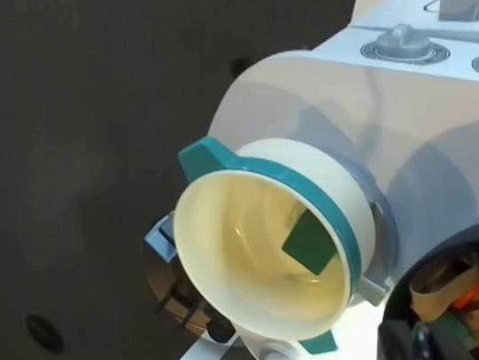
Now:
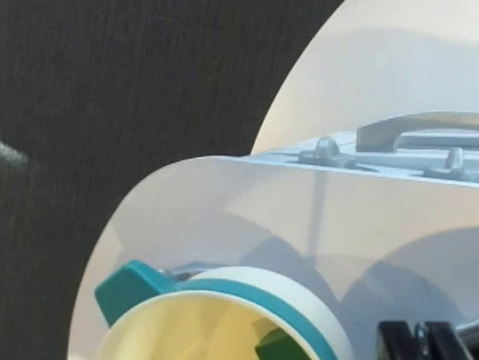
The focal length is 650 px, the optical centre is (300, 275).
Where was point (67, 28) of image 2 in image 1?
out of view
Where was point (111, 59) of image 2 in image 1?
out of view
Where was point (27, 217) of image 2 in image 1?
[164, 27]
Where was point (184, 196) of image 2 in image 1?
[271, 86]
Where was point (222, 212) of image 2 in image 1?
[302, 101]
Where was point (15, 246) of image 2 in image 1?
[157, 56]
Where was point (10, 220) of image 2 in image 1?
[149, 30]
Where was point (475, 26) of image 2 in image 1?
out of view
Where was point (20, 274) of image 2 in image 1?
[164, 83]
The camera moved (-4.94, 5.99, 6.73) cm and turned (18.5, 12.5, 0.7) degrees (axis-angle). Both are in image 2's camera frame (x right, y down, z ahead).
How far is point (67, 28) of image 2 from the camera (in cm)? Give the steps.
Same point in image 1: out of view, so can't triangulate
Estimated depth ≈ 155.1 cm
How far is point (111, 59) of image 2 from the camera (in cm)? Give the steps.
Same point in image 1: out of view, so can't triangulate
Estimated depth ≈ 154.7 cm
